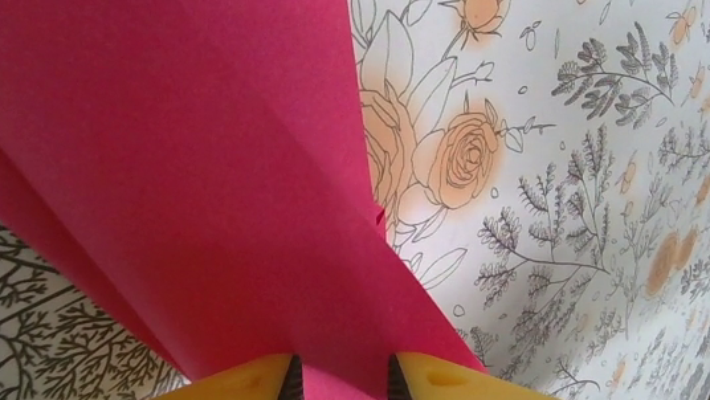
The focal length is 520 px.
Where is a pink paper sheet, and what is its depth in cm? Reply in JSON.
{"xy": [244, 254], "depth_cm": 7.6}
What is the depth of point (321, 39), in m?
0.086
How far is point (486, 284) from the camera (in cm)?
16.1
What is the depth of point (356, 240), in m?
0.084
